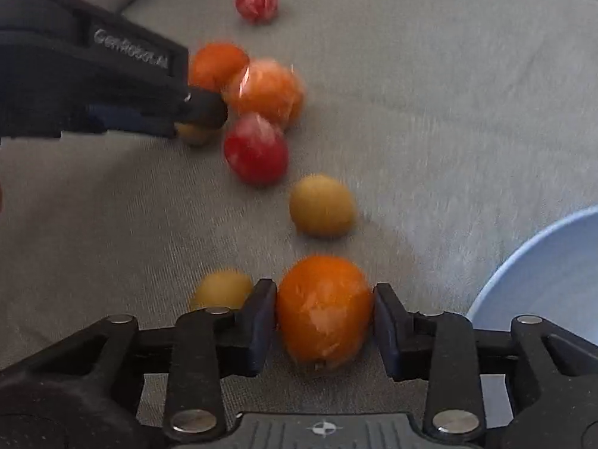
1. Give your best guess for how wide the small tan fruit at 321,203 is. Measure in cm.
2.9 cm
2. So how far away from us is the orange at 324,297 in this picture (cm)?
12.6 cm
